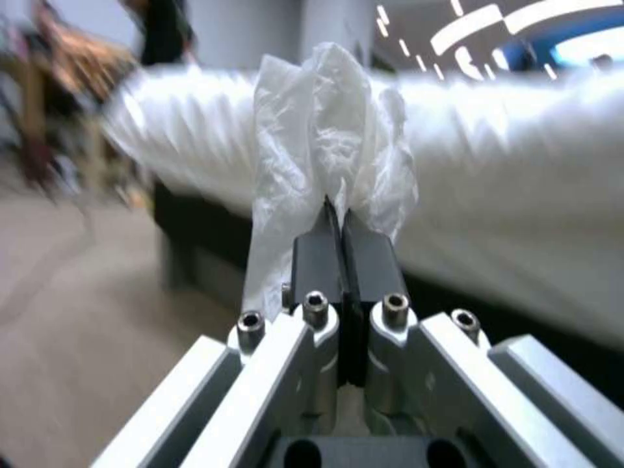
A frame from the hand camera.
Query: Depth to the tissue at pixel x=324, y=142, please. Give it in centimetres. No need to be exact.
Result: 12cm.
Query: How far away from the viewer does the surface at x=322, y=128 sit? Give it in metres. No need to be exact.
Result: 0.13m.
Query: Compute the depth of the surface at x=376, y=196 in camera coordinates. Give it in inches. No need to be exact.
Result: 5in.
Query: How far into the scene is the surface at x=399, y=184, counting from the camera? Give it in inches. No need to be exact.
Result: 5in.
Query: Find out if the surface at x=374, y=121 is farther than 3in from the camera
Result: Yes.
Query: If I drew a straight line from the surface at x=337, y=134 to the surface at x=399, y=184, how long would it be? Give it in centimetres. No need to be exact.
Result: 3cm.
